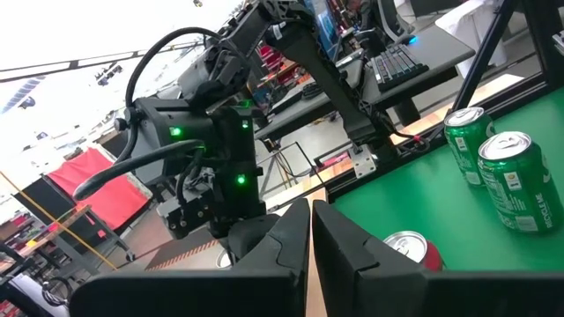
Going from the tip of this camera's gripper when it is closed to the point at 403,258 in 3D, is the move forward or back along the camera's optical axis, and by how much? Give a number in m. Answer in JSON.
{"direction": "back", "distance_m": 0.047}

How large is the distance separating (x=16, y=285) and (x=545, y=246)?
369.1 centimetres

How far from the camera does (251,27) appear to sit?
0.381m

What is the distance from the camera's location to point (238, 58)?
31.0cm

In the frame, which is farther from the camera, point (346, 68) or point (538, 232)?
point (346, 68)

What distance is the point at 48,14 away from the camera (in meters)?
2.988

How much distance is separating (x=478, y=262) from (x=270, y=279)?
0.441 meters

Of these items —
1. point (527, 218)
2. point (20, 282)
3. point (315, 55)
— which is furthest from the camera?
point (20, 282)

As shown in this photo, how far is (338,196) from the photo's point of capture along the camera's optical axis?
703 millimetres

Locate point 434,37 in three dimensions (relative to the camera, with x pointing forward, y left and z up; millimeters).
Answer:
(1120, -595, 490)

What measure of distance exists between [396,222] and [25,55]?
372.2cm

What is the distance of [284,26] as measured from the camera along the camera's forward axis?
1.592 ft

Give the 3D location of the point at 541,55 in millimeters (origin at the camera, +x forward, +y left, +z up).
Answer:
(545, -495, 203)

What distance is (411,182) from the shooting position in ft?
1.915

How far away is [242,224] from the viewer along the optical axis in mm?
286

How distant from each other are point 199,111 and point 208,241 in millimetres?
3035

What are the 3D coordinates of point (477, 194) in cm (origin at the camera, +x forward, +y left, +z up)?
(46.4, -31.6, -5.4)

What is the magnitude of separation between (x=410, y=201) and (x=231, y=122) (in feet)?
1.304

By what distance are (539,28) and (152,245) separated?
4.372 m

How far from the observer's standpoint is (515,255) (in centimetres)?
35.2

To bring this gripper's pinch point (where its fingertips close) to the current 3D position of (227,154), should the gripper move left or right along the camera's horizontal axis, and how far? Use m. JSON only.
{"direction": "left", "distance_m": 0.070}

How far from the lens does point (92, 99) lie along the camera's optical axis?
484.2 cm

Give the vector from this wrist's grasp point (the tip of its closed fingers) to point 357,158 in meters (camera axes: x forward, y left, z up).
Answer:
(0.651, -0.183, 0.025)

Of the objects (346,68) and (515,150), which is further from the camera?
(346,68)

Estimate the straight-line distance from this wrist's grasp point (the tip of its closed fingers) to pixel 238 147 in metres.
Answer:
0.210

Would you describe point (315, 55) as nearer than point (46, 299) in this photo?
Yes

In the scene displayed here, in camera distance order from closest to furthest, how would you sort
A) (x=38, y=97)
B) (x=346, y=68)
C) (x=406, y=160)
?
1. (x=406, y=160)
2. (x=346, y=68)
3. (x=38, y=97)
